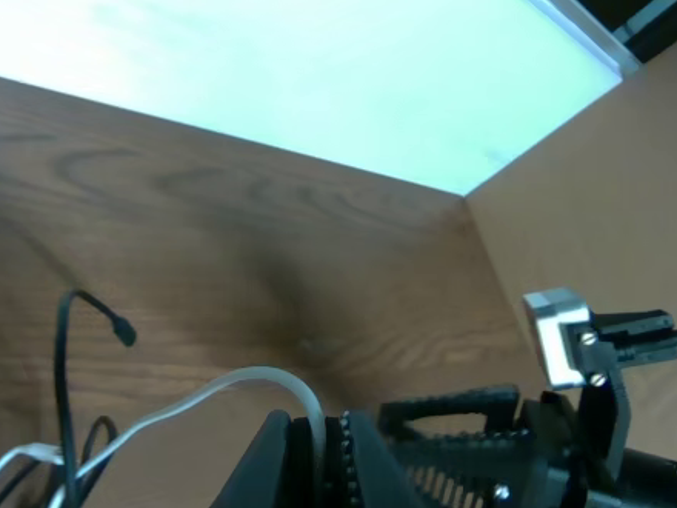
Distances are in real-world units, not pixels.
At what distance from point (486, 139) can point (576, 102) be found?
0.160 metres

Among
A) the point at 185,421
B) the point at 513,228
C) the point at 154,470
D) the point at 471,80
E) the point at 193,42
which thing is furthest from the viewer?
the point at 513,228

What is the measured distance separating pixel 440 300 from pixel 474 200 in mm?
313

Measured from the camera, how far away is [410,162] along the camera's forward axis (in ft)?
2.960

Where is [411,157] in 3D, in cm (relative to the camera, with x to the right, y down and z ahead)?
(12.8, -16.9, 88.8)

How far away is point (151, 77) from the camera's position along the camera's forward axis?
22.36 inches

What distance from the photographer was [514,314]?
98.5 centimetres

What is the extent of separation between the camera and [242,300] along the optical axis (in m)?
0.574

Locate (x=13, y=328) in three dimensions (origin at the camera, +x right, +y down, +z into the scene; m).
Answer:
(-0.271, 0.062, 0.403)

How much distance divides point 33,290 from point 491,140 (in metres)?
0.768

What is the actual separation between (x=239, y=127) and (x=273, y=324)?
0.282 metres

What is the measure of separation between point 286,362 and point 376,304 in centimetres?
19.9

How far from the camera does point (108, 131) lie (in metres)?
0.563

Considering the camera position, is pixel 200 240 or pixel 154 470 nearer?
pixel 154 470

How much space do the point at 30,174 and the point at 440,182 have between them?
28.86 inches

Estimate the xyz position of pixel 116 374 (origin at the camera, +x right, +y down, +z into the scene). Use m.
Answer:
(-0.200, 0.109, 0.440)

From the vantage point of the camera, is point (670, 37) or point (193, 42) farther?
point (670, 37)

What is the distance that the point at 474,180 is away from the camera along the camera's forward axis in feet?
3.416

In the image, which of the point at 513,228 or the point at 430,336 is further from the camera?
the point at 513,228

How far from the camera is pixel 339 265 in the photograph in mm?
716

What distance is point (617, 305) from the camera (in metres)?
0.841

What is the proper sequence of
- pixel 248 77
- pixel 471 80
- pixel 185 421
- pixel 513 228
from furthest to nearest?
1. pixel 513 228
2. pixel 471 80
3. pixel 248 77
4. pixel 185 421

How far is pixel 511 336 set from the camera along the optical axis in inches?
37.10
